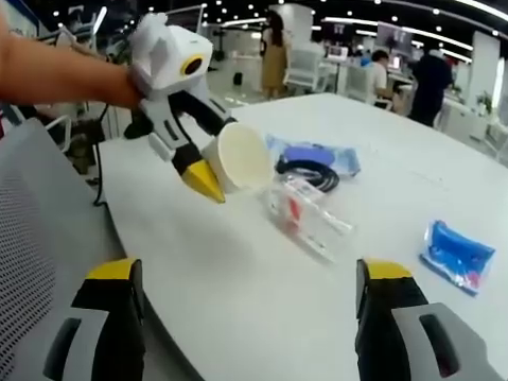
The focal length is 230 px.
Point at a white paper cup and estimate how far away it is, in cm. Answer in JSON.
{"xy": [238, 155], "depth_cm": 21.7}
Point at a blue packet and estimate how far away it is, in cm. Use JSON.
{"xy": [342, 158], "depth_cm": 44.8}
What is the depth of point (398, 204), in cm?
33.9
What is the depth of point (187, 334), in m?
0.164
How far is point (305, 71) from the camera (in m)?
2.900
